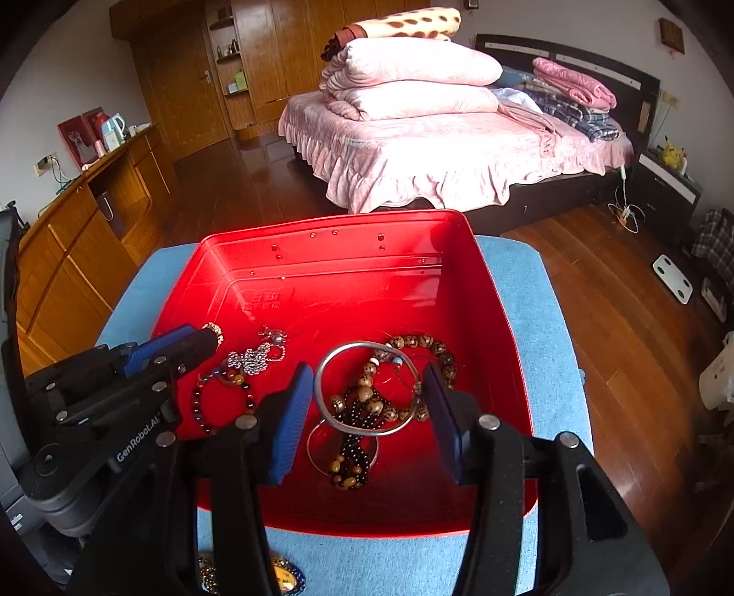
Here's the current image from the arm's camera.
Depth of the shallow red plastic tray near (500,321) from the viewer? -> About 6.1 inches.
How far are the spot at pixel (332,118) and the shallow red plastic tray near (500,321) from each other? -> Looks like 42.6 inches.
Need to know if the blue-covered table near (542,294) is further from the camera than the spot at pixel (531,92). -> No
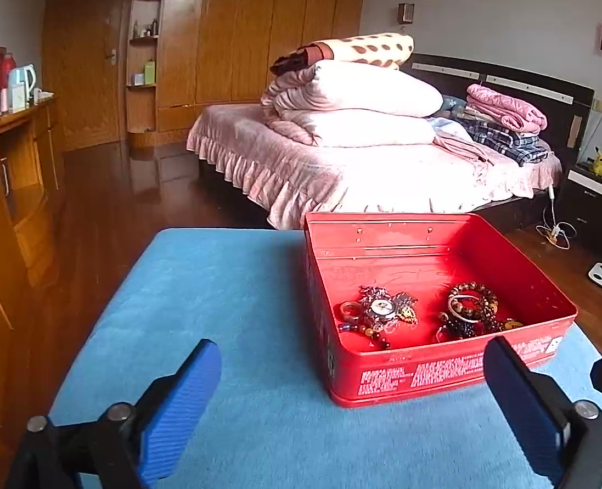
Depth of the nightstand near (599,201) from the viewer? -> About 56.1 inches.
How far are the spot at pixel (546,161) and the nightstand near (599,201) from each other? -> Looks like 17.2 inches.
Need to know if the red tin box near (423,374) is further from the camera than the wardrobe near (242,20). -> No
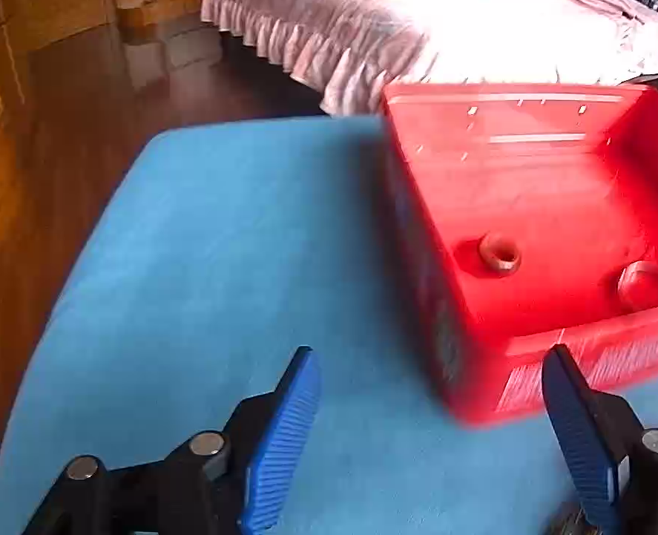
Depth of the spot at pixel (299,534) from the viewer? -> About 6.8 inches.
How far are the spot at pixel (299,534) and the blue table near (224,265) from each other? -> Looks like 6.7 inches.
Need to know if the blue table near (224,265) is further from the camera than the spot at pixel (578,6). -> No
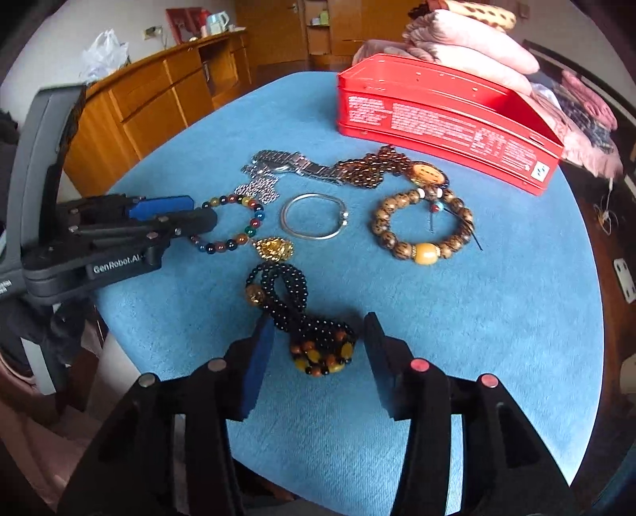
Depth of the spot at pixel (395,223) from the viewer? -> About 6.4 inches.
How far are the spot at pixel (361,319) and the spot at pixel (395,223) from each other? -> Looks like 2.9 inches.
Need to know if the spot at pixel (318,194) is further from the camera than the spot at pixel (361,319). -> Yes
